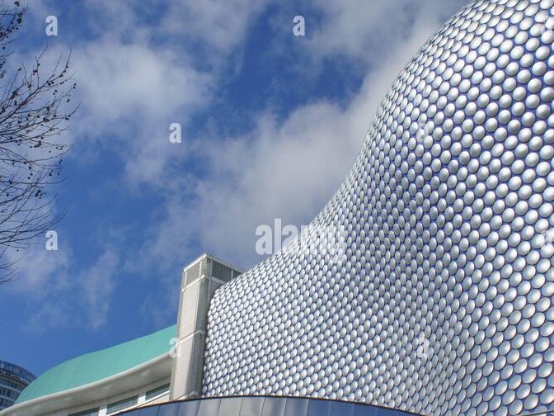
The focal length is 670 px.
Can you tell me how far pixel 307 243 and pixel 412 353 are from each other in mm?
10543

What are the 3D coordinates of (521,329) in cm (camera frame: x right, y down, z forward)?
(648, 321, 1721)

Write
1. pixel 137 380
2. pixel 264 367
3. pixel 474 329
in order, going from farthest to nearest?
pixel 137 380 → pixel 264 367 → pixel 474 329

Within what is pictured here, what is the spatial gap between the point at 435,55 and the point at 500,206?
698 centimetres

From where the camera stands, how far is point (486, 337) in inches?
707

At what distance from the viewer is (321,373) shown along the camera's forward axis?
83.0 ft

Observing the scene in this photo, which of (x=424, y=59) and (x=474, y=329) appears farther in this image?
(x=424, y=59)

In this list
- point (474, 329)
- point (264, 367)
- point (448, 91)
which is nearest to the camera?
point (474, 329)

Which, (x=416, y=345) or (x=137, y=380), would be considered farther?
(x=137, y=380)

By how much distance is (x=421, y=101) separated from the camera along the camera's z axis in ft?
76.9

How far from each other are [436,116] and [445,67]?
6.30ft

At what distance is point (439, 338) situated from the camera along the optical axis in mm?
19746

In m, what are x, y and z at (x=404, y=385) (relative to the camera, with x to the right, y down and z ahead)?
(4.11, 5.73, 20.93)

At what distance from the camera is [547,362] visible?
631 inches

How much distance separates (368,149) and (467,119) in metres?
5.16

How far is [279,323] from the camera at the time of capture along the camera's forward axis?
29298mm

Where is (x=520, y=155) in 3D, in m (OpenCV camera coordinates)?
(7.29, -1.54, 19.97)

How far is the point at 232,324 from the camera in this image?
32.4 m

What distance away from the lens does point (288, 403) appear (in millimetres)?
8051

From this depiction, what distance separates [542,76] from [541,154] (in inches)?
102

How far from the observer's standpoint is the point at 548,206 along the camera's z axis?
18.6 meters

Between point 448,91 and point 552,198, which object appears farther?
point 448,91

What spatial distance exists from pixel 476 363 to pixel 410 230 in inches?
237
